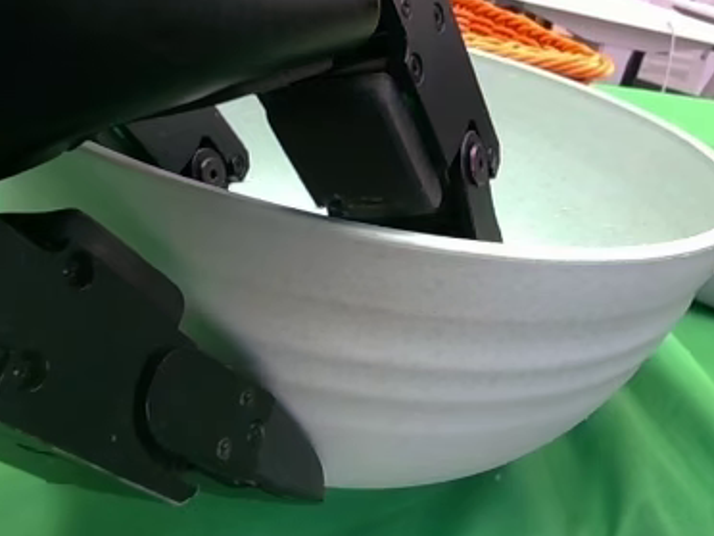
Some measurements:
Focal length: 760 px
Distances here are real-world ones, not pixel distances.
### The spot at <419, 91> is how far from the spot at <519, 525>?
4.9 inches

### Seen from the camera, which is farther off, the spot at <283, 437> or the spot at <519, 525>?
the spot at <519, 525>

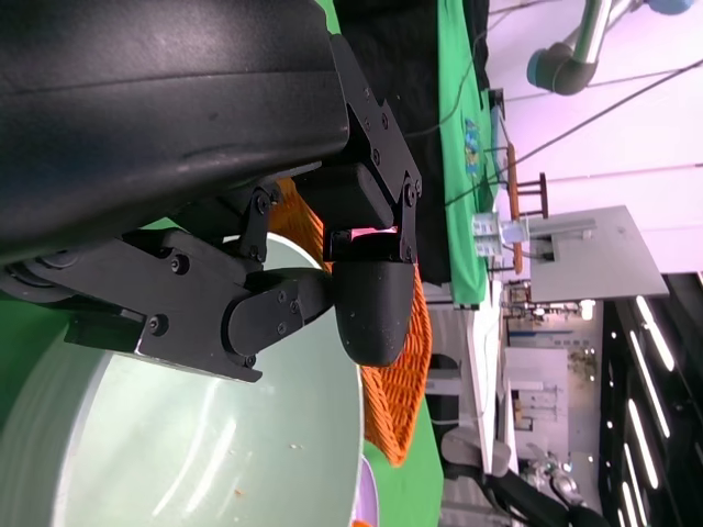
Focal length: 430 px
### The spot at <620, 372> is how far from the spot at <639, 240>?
180.5 inches

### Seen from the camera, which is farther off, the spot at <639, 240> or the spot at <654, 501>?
the spot at <654, 501>

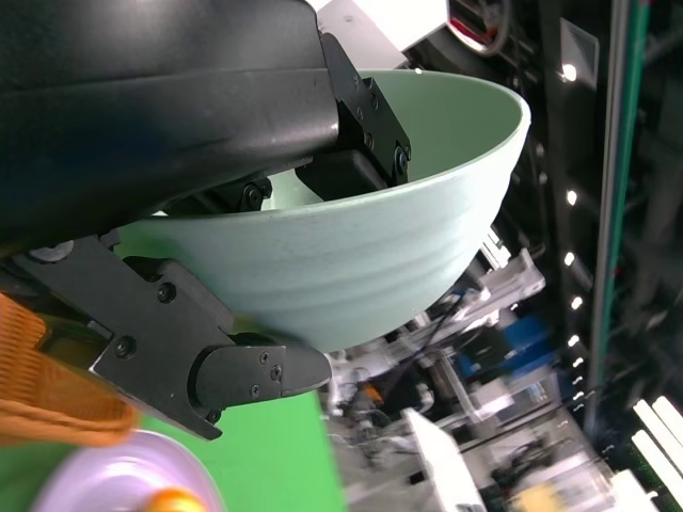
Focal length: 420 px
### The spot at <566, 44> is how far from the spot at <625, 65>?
31.0 inches

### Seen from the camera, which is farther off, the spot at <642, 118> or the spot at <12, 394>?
the spot at <642, 118>

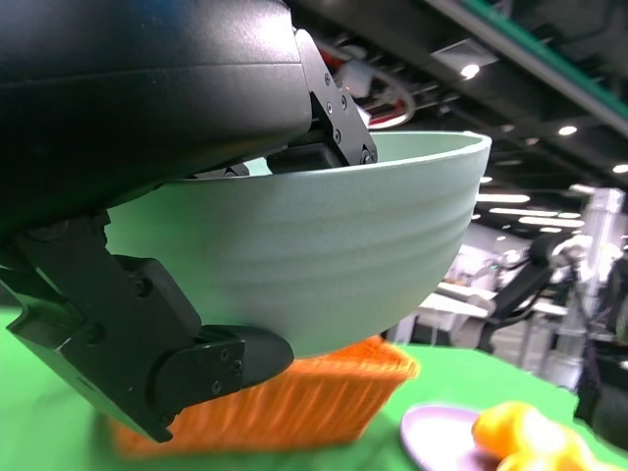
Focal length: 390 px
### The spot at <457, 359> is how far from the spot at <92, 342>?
31.2 inches

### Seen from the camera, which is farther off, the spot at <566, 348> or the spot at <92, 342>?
the spot at <566, 348>

